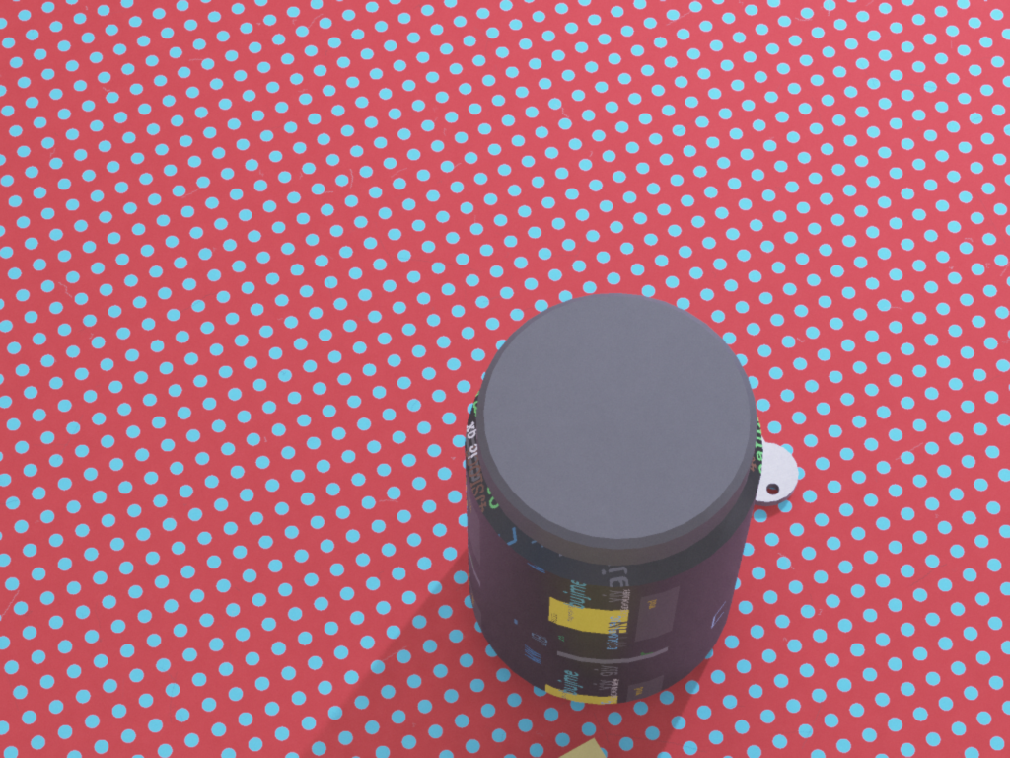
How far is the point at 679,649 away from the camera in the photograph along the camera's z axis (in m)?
0.708

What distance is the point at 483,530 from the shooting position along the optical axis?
2.186 ft

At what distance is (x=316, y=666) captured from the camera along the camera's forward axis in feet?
2.442

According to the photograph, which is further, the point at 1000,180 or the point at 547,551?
the point at 1000,180

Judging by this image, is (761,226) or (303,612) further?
(761,226)

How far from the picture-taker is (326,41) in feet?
2.743

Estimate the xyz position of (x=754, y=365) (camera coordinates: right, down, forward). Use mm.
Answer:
(76, -4, 786)

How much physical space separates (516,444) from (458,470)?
0.129 metres

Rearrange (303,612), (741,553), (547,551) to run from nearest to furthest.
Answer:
(547,551) < (741,553) < (303,612)

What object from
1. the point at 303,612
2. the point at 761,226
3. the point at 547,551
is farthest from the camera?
the point at 761,226

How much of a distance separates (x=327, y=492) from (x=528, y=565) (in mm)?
128

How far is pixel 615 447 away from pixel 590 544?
0.026m

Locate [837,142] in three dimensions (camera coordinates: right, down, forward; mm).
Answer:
(106, -76, 820)

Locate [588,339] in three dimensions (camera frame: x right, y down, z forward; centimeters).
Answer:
(2.1, -1.0, 65.6)

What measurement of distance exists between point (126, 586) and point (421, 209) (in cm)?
15.3

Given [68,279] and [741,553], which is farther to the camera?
[68,279]

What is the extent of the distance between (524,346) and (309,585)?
0.137 meters

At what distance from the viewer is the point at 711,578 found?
2.202ft

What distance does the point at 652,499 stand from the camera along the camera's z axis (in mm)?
637

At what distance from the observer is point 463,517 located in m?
0.764

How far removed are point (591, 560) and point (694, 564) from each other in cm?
2.8

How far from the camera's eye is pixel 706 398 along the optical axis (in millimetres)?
649

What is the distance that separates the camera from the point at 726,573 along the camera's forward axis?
26.88 inches
